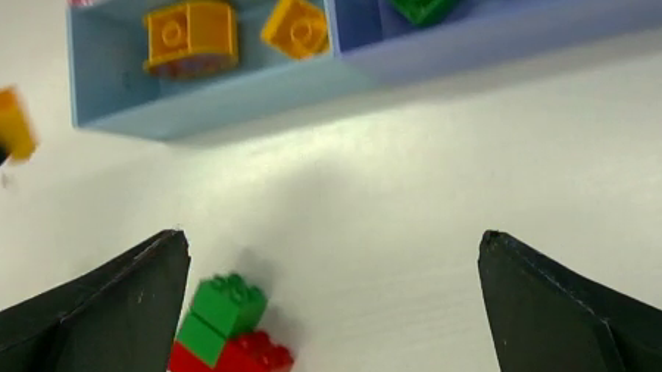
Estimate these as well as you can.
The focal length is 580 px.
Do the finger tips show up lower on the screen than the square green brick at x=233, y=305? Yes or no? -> No.
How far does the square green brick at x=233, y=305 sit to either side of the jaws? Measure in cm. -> Around 5.5 cm to the left.
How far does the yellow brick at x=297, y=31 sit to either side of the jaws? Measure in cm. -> Around 2.0 cm to the left.
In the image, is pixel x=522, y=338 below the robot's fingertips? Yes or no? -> Yes.
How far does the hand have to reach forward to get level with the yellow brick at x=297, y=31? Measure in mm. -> 192 mm from the fingertips.
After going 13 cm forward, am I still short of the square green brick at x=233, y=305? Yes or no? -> No
